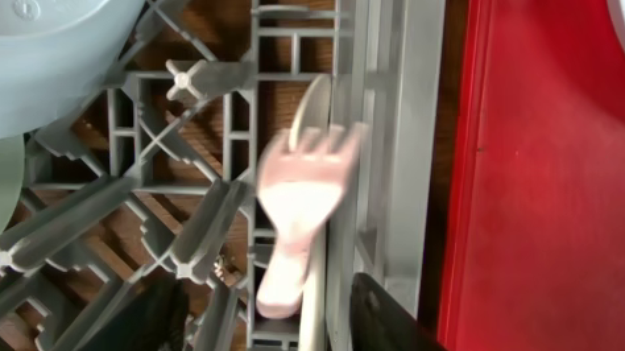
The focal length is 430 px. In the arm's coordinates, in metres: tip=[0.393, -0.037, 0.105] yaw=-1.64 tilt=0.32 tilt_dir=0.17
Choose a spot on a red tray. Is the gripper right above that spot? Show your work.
Red tray: at (565, 308)
Spot straight below the gripper: (275, 231)
Offset right in the picture ≈ 0.141 m
Offset up in the picture ≈ -0.061 m
Picture right, in the arm's axes = (cos(yaw), sin(yaw)) = (cos(-1.64), sin(-1.64)) = (-0.069, -0.998)
Picture up, in the arm's axes = (-sin(yaw), cos(yaw)) = (0.998, -0.069)
Move = offset right × picture right + offset up × picture up = 0.141 × (-0.069, -0.998) + (-0.061) × (0.998, -0.069) = (-0.071, -0.137) m
Goal = tip + move = (0.393, -0.037) + (-0.071, -0.137) = (0.322, -0.174) m
Distance to move = √((-0.071)² + (-0.137)²) = 0.154 m
Lined up (within 0.02 m)? 0.154 ≥ 0.02, so no
